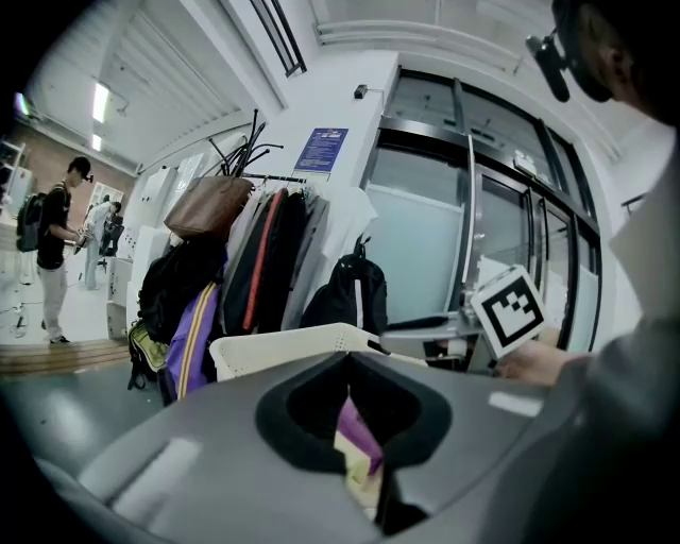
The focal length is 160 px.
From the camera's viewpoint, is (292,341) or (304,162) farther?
(304,162)

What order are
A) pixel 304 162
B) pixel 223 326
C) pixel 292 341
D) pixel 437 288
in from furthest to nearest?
1. pixel 437 288
2. pixel 304 162
3. pixel 223 326
4. pixel 292 341

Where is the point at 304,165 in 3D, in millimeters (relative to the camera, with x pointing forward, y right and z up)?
(1013, -291, 769)

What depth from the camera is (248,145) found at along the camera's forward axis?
60.9 centimetres

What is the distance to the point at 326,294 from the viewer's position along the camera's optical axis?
58.6 centimetres

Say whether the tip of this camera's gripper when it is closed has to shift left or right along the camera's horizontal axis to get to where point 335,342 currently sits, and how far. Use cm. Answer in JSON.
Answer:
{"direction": "left", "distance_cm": 3.4}

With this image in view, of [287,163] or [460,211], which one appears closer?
[287,163]

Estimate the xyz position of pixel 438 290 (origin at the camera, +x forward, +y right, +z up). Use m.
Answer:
(1.139, 0.726, -0.148)

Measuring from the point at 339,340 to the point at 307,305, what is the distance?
0.28 m

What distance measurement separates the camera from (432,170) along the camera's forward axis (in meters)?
1.27

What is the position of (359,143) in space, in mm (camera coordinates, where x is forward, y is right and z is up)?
(970, 107, 920)

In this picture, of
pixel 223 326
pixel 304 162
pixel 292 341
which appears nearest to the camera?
pixel 292 341

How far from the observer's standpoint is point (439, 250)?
1165mm

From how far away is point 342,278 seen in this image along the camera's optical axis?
59.9 centimetres

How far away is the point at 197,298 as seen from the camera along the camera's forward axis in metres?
0.49

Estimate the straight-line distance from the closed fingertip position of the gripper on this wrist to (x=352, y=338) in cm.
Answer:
34.9

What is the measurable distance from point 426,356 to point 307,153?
1.36 meters

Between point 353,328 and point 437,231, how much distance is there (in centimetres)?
115.2

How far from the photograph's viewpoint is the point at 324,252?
2.353 feet

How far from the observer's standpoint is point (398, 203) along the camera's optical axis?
1.26 m

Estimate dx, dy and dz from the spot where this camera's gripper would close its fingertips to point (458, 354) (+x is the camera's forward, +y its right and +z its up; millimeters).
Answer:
(42, 125, -43)

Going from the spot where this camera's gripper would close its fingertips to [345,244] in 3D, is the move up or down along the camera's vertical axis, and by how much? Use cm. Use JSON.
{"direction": "up", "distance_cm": 17.4}

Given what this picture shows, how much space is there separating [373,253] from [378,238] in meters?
0.13

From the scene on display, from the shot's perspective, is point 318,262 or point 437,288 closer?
point 318,262

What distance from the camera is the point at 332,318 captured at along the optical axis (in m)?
0.54

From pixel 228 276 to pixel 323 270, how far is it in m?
0.41

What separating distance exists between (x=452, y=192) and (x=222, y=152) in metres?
1.73
